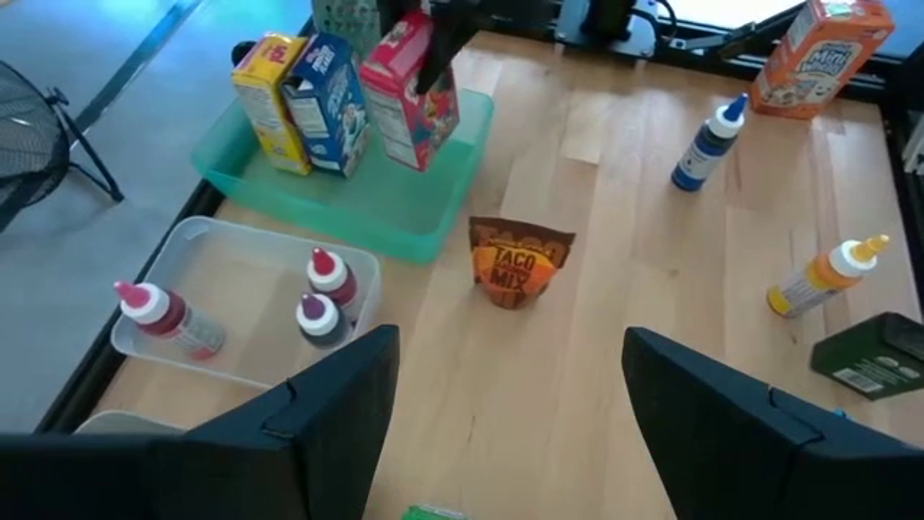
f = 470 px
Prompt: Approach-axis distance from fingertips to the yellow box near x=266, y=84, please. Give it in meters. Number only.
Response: 0.336

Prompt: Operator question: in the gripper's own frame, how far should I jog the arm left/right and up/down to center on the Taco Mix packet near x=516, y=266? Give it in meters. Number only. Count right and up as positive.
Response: (0.030, -0.078)

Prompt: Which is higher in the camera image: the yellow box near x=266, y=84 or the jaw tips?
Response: the yellow box near x=266, y=84

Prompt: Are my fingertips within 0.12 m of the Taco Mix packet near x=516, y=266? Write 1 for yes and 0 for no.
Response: 0

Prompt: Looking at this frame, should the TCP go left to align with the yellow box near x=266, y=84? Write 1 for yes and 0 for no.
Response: 1

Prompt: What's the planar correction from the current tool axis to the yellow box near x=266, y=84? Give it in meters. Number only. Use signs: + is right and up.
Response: (-0.185, 0.065)

